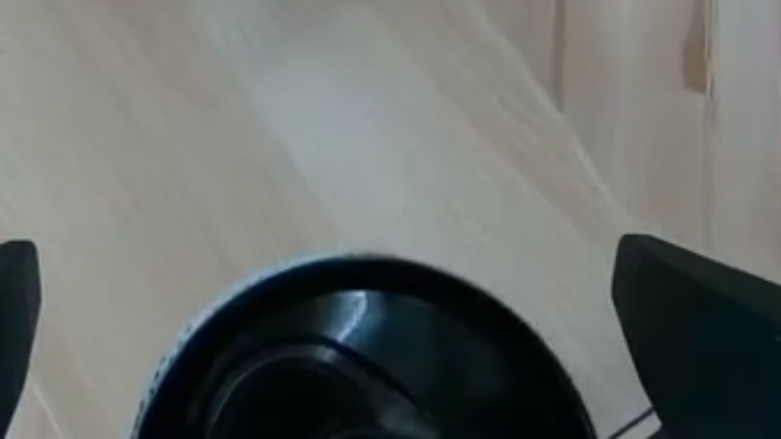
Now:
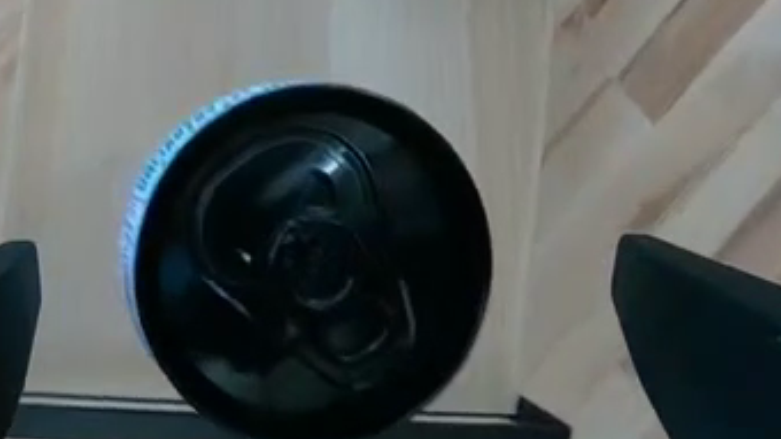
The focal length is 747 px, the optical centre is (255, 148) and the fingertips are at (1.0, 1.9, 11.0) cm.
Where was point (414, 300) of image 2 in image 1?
out of view
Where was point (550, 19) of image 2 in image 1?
out of view
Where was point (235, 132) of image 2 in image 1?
[184, 406]
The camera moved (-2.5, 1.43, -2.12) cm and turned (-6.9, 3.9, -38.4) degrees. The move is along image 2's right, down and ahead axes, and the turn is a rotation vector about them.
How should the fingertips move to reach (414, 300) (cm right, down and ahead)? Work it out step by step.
In image 1: out of view, so can't triangulate
Depth by eye ≈ 11.2 cm
Right of the camera = (x − centre x) × depth / focal length = (414 − 255) × 11.2 / 747 = 2.4 cm
Down from the camera = (y − centre y) × depth / focal length = (300 − 148) × 11.2 / 747 = 2.3 cm
From the fingertips = (right, down, depth) − fingertips = (2.4, 2.3, 11.2) − (1.0, 1.9, 11.0) = (1.4, 0.4, 0.2) cm
Between the fingers? yes
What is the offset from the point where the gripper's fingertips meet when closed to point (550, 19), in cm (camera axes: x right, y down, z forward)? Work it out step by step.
In image 1: out of view, so can't triangulate
Depth by eye ≈ 28.8 cm
Right of the camera = (x − centre x) × depth / focal length = (550 − 255) × 28.8 / 747 = 11.4 cm
Down from the camera = (y − centre y) × depth / focal length = (19 − 148) × 28.8 / 747 = -5.0 cm
From the fingertips = (right, down, depth) − fingertips = (11.4, -5.0, 28.8) − (1.0, 1.9, 11.0) = (10.4, -6.9, 17.8) cm
Between the fingers? no
